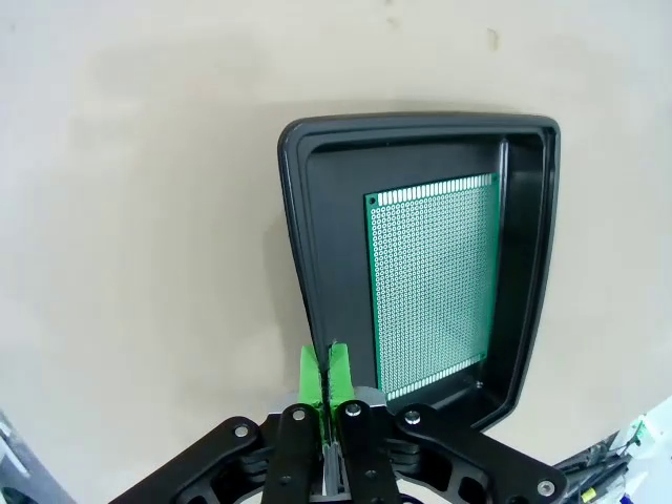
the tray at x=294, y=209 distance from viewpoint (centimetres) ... 11.8
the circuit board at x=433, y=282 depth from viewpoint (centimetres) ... 18.1
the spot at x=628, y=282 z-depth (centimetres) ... 23.9
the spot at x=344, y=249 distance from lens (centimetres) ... 15.7
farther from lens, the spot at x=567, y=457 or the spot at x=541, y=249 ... spot at x=567, y=457
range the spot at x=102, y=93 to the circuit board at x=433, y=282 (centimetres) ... 18.1
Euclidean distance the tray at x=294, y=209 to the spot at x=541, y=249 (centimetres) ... 12.7
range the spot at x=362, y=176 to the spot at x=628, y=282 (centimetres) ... 24.7
